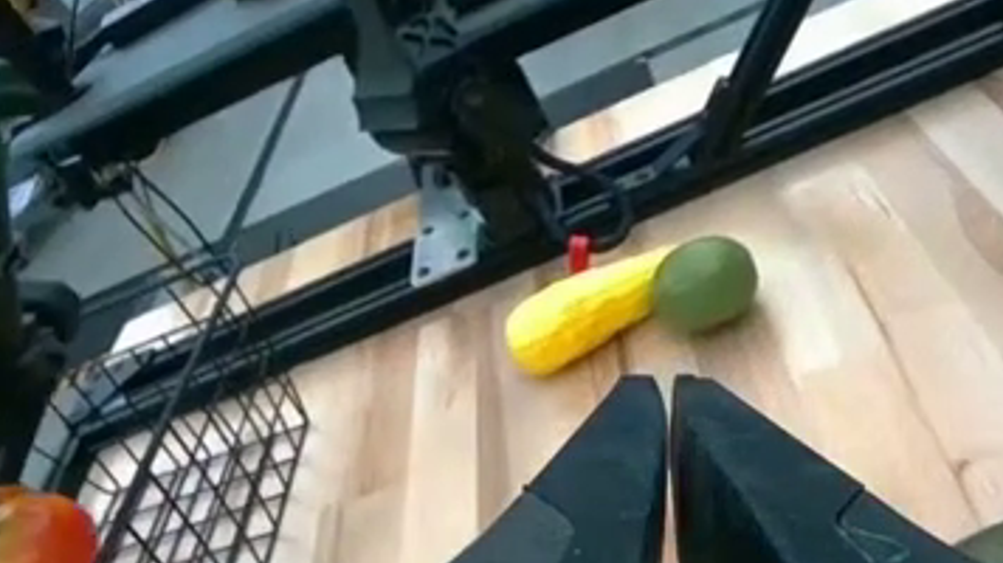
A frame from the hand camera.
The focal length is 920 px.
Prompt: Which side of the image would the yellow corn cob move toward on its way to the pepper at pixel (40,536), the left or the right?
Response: Left.

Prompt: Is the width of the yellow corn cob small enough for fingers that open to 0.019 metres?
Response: No.

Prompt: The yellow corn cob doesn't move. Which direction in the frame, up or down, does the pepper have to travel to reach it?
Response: Up.

